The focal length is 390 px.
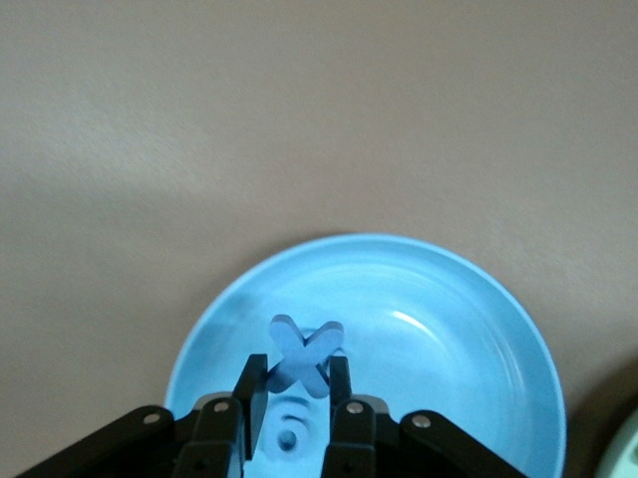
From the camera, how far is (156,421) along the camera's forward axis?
10.8 centimetres

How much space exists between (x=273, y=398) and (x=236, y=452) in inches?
3.62

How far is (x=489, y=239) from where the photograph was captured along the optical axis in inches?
8.23

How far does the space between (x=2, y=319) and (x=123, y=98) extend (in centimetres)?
13.1

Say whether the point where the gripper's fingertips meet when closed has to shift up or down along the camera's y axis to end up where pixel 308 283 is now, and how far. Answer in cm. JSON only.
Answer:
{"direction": "up", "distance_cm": 4.1}

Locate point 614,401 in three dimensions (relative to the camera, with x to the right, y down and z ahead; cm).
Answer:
(16.3, 8.8, 21.4)

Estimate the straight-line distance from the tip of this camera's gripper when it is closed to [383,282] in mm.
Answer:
70

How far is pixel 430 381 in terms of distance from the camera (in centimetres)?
20.6

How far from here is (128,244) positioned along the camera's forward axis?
0.668 ft

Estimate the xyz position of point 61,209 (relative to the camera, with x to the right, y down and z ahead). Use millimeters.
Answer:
(-137, -18, 202)

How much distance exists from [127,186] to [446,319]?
7.16 inches

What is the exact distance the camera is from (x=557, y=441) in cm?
18.7

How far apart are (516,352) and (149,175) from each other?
210 mm

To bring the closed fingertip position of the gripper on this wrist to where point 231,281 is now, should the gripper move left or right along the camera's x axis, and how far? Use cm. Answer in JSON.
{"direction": "left", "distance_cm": 3.8}

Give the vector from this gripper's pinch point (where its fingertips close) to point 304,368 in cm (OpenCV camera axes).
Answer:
(0.3, -1.2, -1.0)

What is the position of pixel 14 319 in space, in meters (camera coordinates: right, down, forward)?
(-0.160, 0.040, 0.199)

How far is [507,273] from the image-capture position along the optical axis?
0.21 metres

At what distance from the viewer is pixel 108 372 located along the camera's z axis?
20.5 cm

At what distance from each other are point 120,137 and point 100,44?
50 millimetres

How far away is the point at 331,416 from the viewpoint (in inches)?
5.03

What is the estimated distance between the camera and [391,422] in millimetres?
119

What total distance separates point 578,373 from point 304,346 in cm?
16.4
